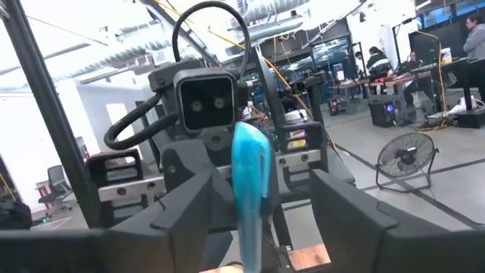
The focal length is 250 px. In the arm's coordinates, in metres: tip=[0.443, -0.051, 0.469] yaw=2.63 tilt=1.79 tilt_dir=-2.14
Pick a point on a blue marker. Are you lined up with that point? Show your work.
Blue marker: pixel (251, 147)
Going straight down, the gripper lands at: (267, 195)
Gap right in the picture ≈ -0.002 m
Gap up in the picture ≈ -0.013 m (measured parallel to the ground, though from here the point appears above the landing spot)
Picture right, in the arm's axes = (cos(yaw), sin(yaw)) = (cos(2.63), sin(2.63)) = (-0.872, 0.490)
Picture up, in the arm's axes = (-sin(yaw), cos(yaw)) = (-0.490, -0.872)
Move = gap right * picture right + gap up * picture up = -0.002 * (-0.872, 0.490) + (-0.013) * (-0.490, -0.872) = (0.008, 0.010) m
Target = tip + move = (0.443, -0.051) + (0.008, 0.010) = (0.451, -0.041) m
Distance to move = sqrt(0.008^2 + 0.010^2) = 0.013 m
Lined up (within 0.02 m)? 0.013 < 0.02, so yes
